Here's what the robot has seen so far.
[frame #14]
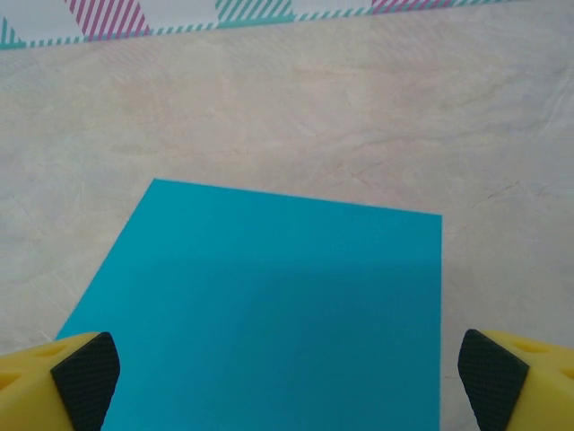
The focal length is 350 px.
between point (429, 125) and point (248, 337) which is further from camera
point (429, 125)
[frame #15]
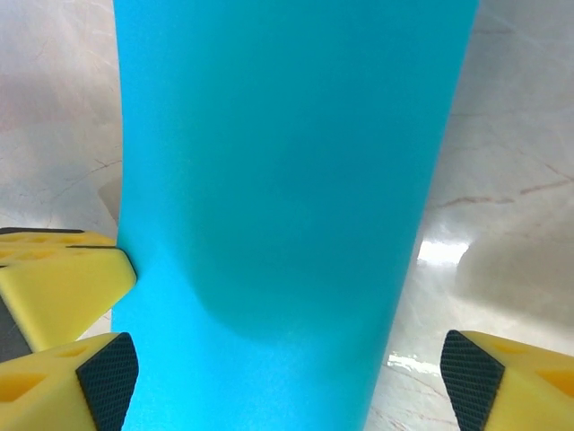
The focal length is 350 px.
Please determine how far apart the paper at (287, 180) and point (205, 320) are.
around 2.7 in
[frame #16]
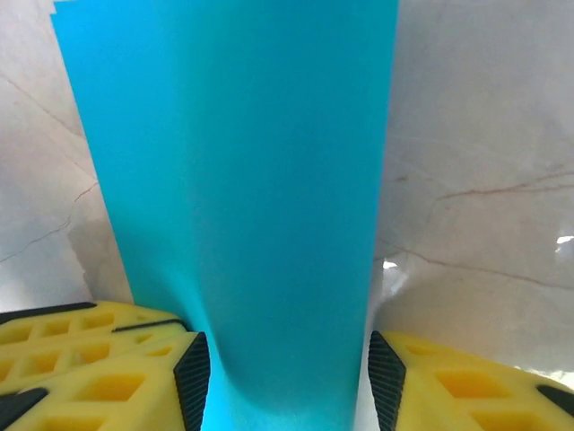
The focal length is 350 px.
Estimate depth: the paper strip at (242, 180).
around 3.2 in
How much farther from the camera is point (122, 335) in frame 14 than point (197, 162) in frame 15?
2.8 in
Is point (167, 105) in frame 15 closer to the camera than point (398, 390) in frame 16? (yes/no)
no
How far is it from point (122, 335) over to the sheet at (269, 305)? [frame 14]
around 3.2 in
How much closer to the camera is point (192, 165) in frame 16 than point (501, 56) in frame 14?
7.9 in
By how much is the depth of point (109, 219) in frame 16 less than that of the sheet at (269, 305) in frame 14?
2.8 in
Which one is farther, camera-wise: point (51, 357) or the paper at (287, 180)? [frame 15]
the paper at (287, 180)
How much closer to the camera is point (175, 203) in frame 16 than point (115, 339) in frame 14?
3.6 in
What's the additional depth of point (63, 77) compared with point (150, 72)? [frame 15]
around 1.5 in
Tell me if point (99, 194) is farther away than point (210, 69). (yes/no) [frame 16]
yes
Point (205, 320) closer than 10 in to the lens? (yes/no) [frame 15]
yes
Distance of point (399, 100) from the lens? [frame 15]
around 3.5 in
